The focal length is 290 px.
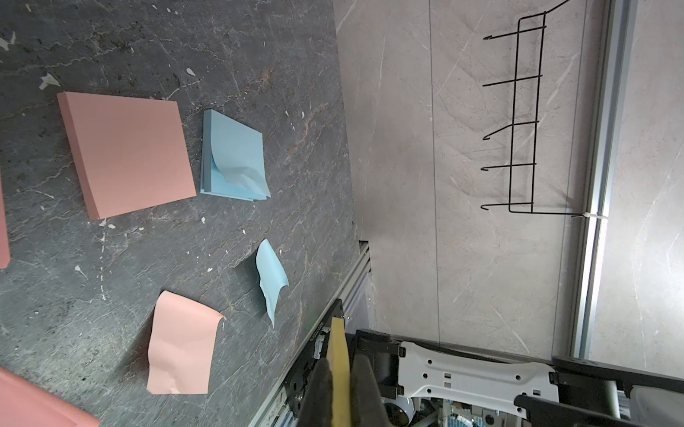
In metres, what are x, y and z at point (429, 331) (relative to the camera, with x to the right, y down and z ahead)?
(0.235, 0.299, 0.783)

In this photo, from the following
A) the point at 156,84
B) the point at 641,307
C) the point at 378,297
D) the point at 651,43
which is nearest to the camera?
the point at 156,84

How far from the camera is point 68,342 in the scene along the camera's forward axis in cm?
18.5

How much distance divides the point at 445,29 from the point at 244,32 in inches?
16.19

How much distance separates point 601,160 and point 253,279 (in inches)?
23.74

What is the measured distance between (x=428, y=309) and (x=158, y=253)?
0.679 m

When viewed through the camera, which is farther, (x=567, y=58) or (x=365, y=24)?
(x=365, y=24)

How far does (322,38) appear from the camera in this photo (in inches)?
20.50

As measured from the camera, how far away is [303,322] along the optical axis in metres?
0.461

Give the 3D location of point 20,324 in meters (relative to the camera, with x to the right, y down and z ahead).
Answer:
(-0.183, 0.059, 0.165)

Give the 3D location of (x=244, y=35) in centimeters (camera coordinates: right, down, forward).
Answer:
(-11.3, -19.2, 33.5)

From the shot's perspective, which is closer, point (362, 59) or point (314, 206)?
point (314, 206)

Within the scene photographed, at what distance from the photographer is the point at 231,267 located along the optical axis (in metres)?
0.316

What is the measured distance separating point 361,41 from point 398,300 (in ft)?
1.977

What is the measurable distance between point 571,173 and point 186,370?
675mm

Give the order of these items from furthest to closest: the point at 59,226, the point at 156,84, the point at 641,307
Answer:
the point at 641,307 > the point at 156,84 > the point at 59,226

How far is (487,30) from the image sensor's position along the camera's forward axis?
538mm

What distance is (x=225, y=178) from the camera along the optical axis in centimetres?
27.5

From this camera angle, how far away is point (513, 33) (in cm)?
52.1

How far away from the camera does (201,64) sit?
28.0cm

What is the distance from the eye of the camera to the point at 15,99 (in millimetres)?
163

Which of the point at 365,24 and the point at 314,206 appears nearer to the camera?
the point at 314,206
